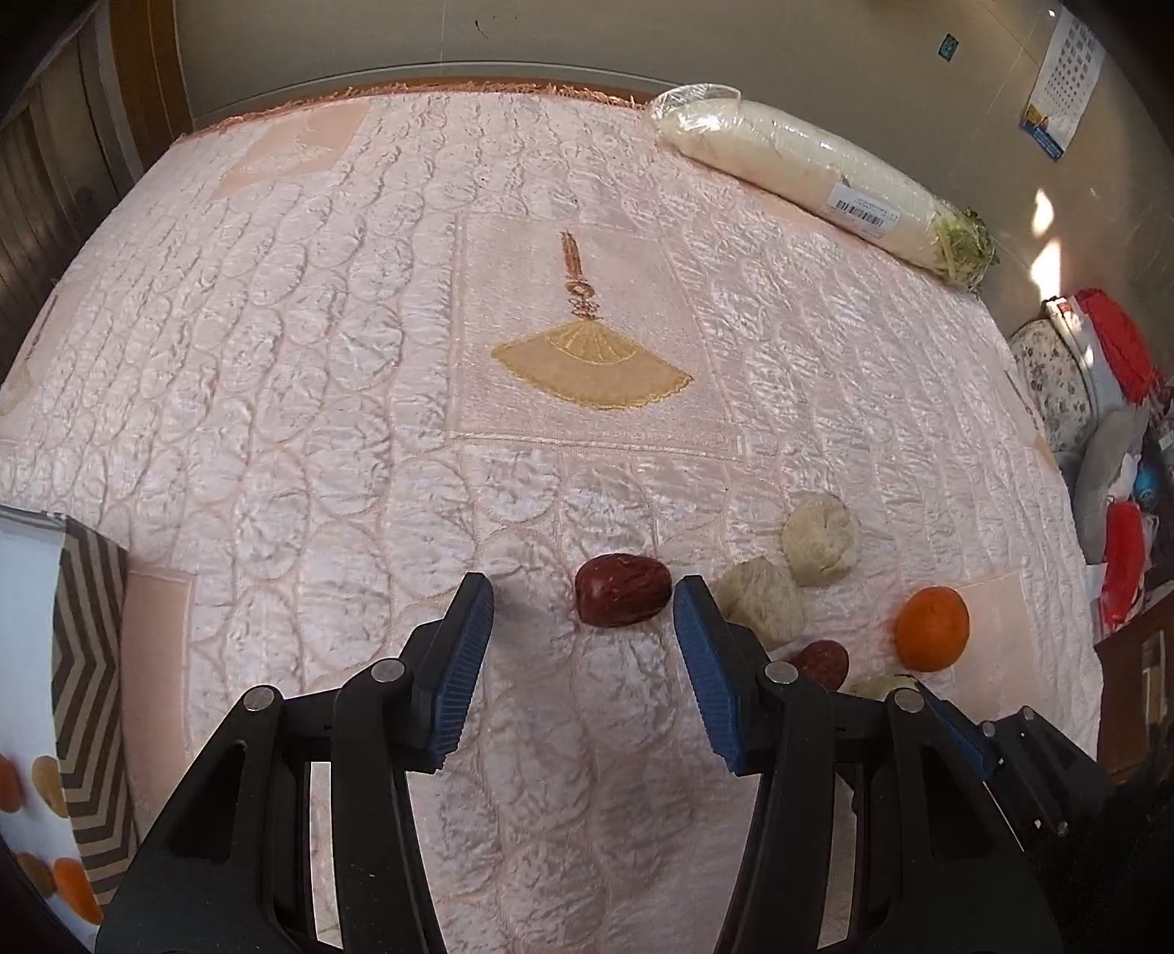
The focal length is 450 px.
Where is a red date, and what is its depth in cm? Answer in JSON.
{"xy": [622, 589], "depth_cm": 11.8}
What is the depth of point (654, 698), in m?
0.121
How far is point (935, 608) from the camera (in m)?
0.125
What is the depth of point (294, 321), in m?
0.152
